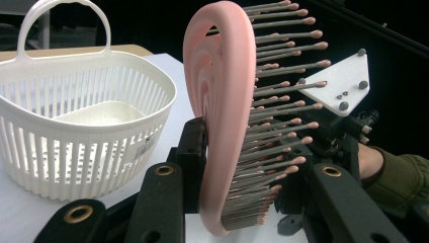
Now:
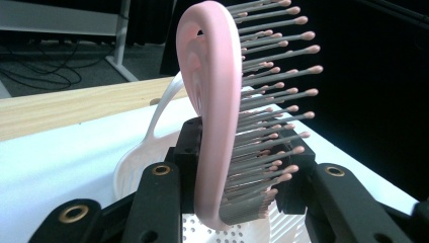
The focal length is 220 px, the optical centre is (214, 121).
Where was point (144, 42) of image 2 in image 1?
[75, 25]
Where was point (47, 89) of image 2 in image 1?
out of view
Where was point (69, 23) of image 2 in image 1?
out of view
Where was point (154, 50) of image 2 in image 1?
[87, 34]
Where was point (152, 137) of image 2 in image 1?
[24, 58]
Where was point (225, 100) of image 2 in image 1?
moved
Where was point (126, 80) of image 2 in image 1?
hidden
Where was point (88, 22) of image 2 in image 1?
out of view
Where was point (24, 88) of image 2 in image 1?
out of view
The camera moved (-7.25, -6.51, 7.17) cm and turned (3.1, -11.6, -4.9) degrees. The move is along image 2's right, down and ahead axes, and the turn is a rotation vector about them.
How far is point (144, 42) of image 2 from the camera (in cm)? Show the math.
Same point in image 1: (75, 25)
Lens distortion: small
Corrected for the turn = (75, 25) rotated by (-3.1, 11.6, 4.9) degrees = (140, 39)
Parallax in x = 140 - 144 = -4 px, too small to triangulate
Depth by eye ≈ 218.9 cm
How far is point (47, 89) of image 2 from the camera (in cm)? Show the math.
Same point in image 1: out of view, so can't triangulate
Depth by eye ≈ 125.9 cm
